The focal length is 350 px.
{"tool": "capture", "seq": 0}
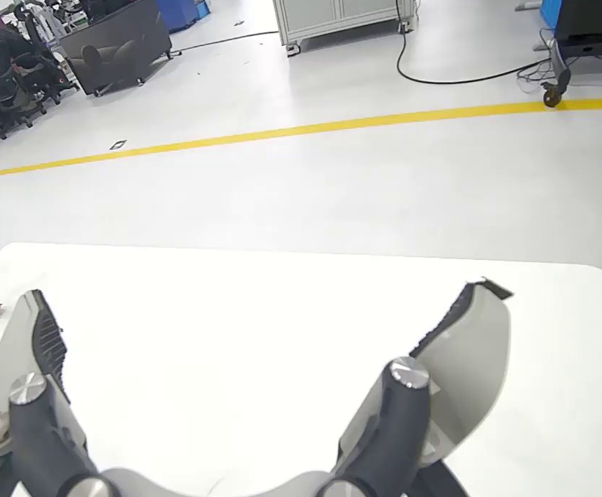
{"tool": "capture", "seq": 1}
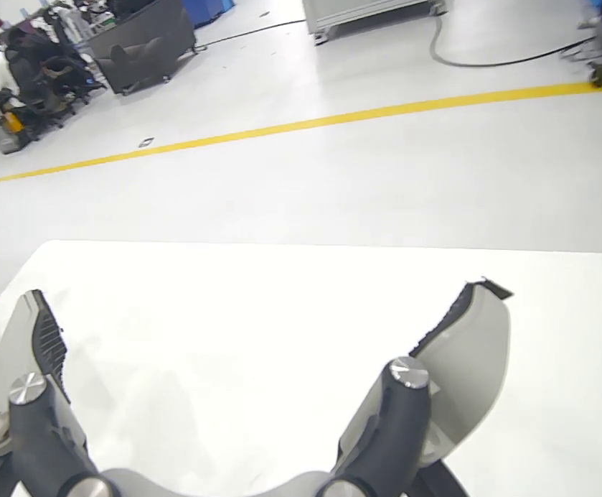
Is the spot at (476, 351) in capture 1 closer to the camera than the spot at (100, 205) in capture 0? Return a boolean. true
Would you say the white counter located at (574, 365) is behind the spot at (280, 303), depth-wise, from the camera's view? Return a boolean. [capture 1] false
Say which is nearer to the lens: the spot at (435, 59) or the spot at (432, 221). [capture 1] the spot at (432, 221)
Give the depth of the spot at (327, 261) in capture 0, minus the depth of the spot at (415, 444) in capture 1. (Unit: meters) 0.39 m
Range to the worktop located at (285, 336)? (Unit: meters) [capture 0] 0.40 m
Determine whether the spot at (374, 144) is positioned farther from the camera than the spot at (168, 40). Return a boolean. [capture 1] false
